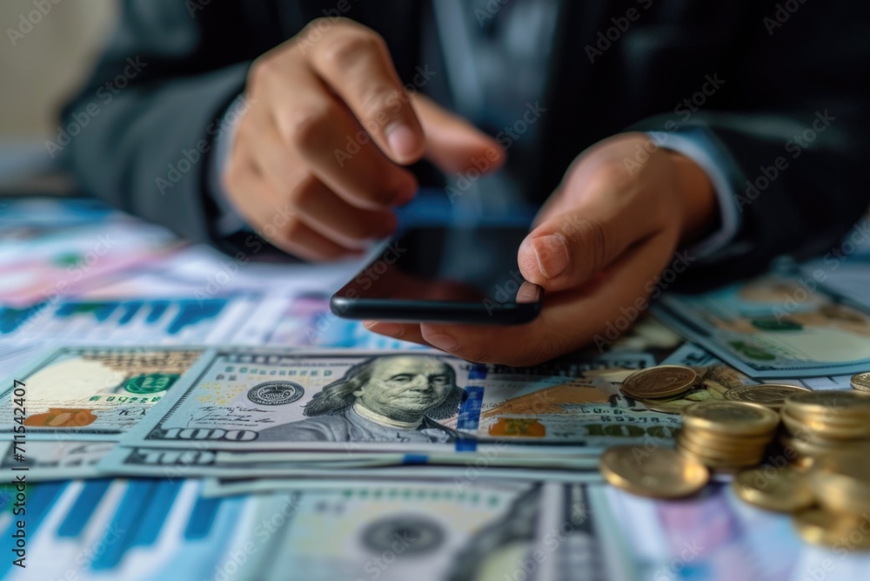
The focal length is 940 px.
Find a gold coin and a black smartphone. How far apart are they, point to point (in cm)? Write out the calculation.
Gold coin: pixel (652, 471), depth ≈ 22.5 cm
Black smartphone: pixel (445, 279), depth ≈ 29.7 cm
Offset across the image ≈ 6.8 cm
Depth offset = 29.7 − 22.5 = 7.2 cm
Distance = √(offset across the image² + depth offset²) = √(6.8² + 7.2²) = 9.9 cm
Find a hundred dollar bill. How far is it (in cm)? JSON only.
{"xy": [397, 404], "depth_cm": 25.8}
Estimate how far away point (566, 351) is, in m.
0.288
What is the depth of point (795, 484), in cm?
21.6
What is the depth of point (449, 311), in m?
0.239
